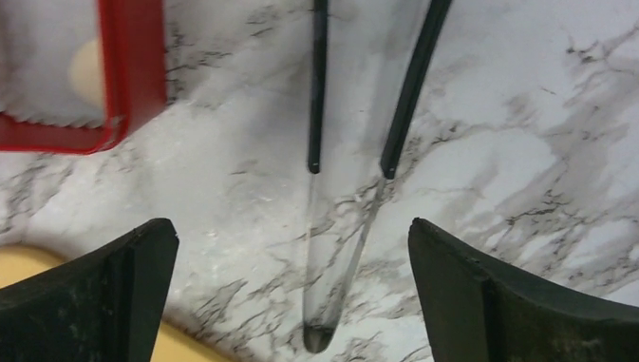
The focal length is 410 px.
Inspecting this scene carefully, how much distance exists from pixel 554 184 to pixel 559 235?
0.107ft

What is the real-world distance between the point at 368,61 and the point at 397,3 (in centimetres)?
2.8

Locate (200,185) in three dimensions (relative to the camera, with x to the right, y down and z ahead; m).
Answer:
(-0.061, 0.002, 0.210)

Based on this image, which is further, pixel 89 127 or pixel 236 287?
pixel 236 287

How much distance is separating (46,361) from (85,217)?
0.501ft

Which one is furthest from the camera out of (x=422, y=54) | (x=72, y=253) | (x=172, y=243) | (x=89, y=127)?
(x=72, y=253)

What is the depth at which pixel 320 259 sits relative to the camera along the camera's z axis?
0.757 ft

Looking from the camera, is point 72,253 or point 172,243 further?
point 72,253

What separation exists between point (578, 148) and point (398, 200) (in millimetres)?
99

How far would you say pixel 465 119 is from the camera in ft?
0.687

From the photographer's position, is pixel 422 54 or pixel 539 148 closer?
pixel 422 54

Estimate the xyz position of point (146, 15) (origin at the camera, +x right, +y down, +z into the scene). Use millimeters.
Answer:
(-67, -64, 156)

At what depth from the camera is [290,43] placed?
18.9 cm

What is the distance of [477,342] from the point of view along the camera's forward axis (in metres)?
0.091

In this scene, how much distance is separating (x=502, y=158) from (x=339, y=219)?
92 mm

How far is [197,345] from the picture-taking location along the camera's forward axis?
23.3 centimetres

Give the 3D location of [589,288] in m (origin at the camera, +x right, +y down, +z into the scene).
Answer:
(0.164, 0.065, 0.255)

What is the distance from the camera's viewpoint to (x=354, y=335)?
252 mm

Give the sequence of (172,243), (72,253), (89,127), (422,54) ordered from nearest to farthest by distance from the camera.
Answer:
(172,243), (89,127), (422,54), (72,253)

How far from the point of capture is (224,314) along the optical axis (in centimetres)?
23.8

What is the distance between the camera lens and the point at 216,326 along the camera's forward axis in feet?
0.790

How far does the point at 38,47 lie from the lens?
17.3cm

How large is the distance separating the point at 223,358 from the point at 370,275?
0.325 ft
